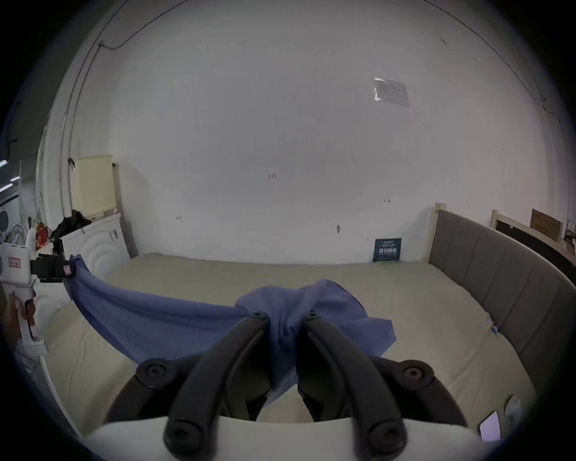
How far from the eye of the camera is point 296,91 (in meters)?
0.689

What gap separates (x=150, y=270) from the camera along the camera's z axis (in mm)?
799

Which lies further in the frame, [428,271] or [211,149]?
[211,149]

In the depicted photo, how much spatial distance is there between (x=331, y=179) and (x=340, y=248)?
14.94 inches

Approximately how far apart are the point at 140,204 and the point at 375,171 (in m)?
1.596

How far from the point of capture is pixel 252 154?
0.812m

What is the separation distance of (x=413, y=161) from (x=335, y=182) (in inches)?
19.13

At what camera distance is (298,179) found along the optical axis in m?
0.831

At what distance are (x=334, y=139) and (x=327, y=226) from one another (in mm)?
456

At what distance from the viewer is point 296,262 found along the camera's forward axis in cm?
96.1

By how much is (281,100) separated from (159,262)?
1.214 metres

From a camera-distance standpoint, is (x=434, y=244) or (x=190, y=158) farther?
(x=190, y=158)

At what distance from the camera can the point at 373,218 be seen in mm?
848

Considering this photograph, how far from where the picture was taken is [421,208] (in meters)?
0.795

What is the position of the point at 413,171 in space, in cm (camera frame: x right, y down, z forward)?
(69.4, -33.2, 74.3)

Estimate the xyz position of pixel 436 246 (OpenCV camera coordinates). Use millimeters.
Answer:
(819, 87, 705)

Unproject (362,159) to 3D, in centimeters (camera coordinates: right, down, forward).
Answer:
(37.6, -36.3, 76.7)

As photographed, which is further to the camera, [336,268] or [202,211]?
[202,211]

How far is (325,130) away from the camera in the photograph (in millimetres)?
744

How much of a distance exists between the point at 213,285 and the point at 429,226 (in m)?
1.238

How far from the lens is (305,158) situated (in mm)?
796
